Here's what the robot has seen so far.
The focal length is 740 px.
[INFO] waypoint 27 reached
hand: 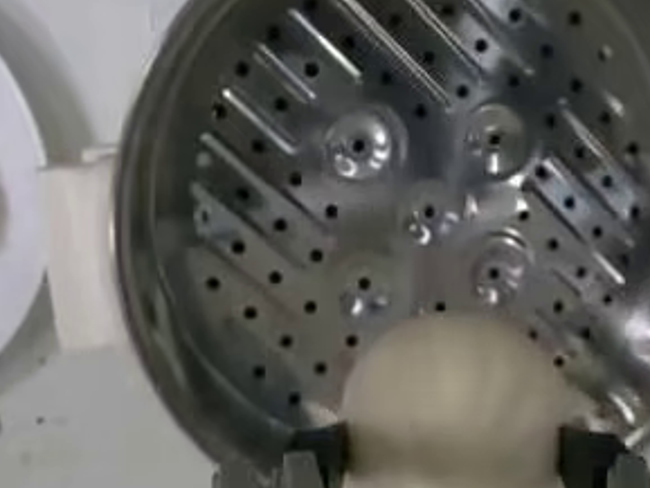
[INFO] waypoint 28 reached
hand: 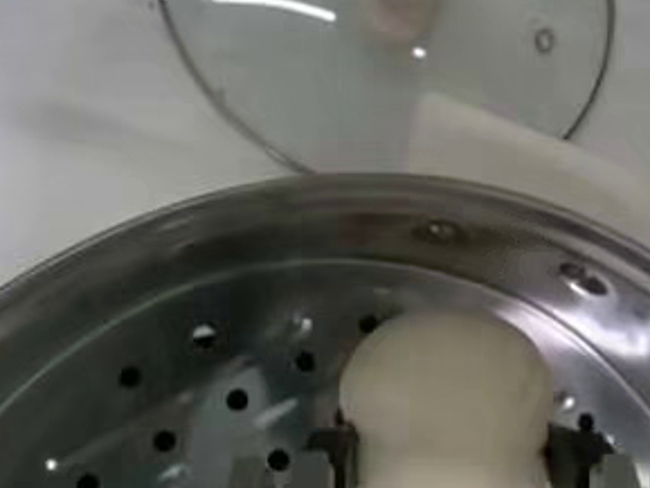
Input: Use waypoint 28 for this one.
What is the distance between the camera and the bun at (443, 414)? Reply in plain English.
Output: 22.2 cm from the camera.
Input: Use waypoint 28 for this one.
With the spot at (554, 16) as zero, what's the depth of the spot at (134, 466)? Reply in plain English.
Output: Around -22.2 cm, I think.
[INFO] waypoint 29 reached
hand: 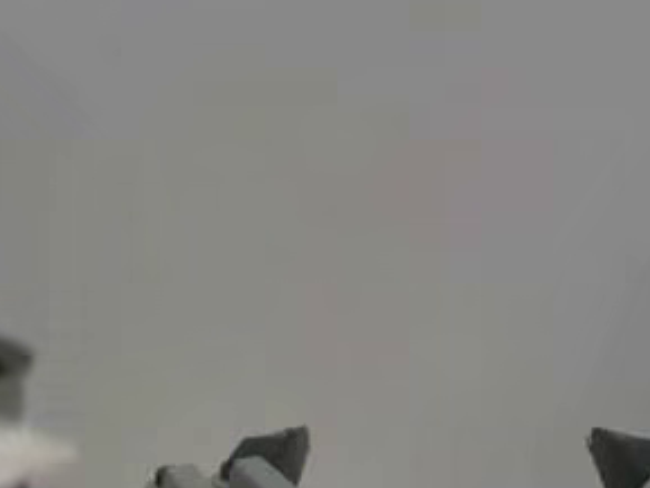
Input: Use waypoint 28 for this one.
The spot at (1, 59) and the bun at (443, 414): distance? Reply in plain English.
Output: Roughly 31.0 cm.
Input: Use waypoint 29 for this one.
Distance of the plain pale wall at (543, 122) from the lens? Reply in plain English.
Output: Maybe 57.8 cm.
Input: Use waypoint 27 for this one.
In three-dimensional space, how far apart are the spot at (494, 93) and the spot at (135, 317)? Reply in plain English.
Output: That's roughly 20.8 cm.
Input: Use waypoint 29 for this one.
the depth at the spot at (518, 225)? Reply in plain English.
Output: Approximately 58.0 cm.
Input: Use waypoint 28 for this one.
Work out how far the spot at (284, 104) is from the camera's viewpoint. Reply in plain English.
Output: Somewhere near 41.8 cm.
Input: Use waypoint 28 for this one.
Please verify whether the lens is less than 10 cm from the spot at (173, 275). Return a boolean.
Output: false
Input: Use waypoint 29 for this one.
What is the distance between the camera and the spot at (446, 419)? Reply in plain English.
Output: 58.8 cm, roughly.
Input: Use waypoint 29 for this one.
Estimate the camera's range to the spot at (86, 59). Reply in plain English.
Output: 67.0 cm.
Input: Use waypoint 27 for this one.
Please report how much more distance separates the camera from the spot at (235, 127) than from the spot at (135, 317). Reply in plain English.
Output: Just about 5.7 cm.
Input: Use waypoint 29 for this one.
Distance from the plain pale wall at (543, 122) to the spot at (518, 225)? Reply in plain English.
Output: Looks like 8.5 cm.
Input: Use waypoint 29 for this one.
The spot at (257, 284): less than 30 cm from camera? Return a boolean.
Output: false
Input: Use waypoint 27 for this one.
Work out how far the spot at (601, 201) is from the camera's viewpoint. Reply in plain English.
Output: 39.2 cm or so.
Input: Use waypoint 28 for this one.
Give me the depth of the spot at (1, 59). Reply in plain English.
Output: Around 40.6 cm.
